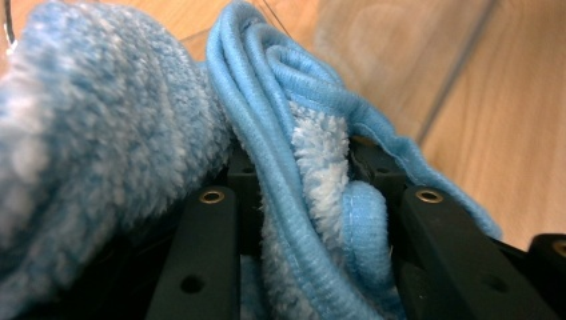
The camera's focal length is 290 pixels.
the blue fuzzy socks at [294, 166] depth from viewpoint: 71 millimeters.
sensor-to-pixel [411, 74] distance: 140 millimeters.
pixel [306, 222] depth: 63 millimeters.
